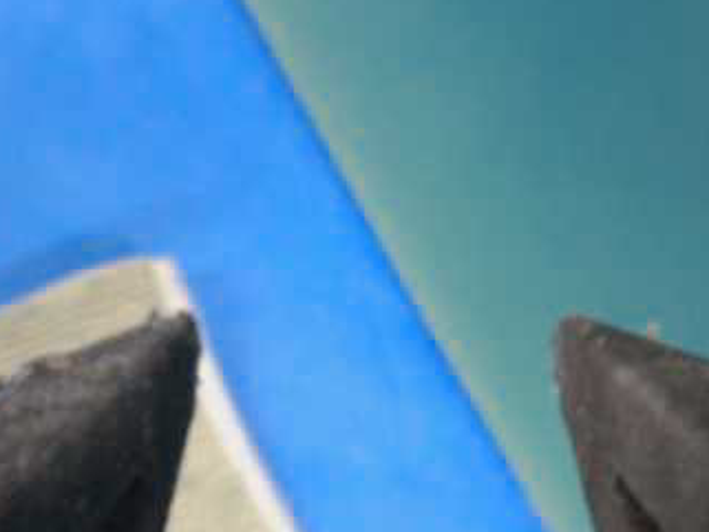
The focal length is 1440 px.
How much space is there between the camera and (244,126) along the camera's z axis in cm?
37.1

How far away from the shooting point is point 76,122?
36.0cm

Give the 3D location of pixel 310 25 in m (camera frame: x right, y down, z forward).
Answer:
(-0.011, -0.061, 0.367)

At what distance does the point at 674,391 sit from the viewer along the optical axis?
11.9cm

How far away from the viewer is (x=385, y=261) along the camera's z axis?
0.37 m

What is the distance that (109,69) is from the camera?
1.202 feet

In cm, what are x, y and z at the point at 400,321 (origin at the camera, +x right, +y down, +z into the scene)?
(1.2, 1.4, 36.7)

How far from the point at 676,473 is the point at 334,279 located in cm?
25.7

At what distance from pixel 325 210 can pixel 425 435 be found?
6.3 cm

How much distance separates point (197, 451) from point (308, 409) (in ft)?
0.10

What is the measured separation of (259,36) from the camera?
38.1 cm

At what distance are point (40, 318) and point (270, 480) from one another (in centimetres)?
6.7

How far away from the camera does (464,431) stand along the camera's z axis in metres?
0.36

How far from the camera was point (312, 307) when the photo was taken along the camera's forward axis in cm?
36.1

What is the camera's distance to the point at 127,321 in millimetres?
348

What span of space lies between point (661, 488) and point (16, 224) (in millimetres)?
258

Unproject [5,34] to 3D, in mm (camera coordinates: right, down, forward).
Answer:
(-87, -58, 363)
